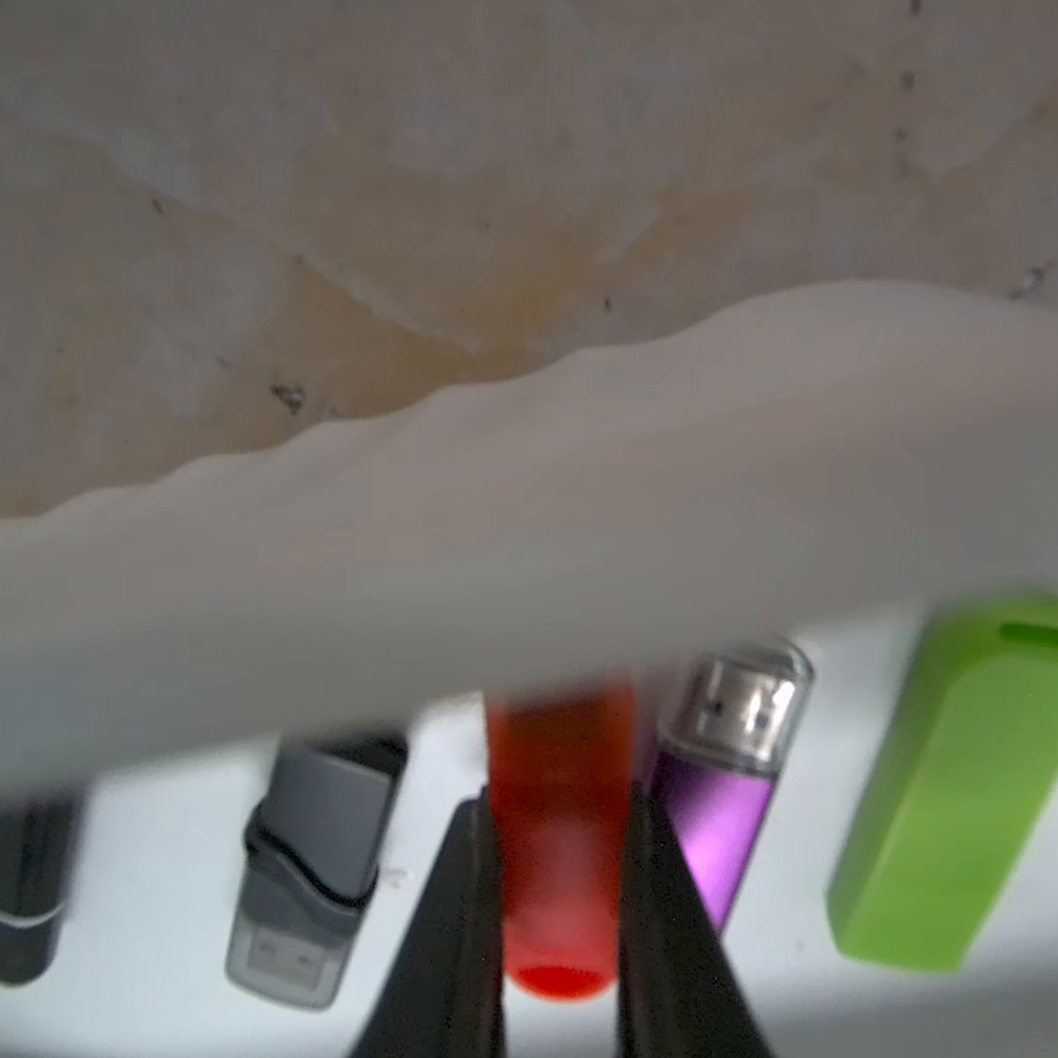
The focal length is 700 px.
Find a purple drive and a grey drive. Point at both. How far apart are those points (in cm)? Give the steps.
Purple drive: pixel (719, 817), depth ≈ 9.7 cm
Grey drive: pixel (318, 869), depth ≈ 10.8 cm
Offset in the image plane ≈ 6.0 cm
Depth offset = 10.8 - 9.7 = 1.1 cm
Total distance = sqrt(offset in the image plane^2 + depth offset^2) = sqrt(6.0^2 + 1.1^2) = 6.1 cm
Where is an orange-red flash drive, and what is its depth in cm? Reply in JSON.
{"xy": [562, 896], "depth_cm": 8.1}
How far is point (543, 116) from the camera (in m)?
0.078
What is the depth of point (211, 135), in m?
0.080
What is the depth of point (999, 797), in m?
0.092
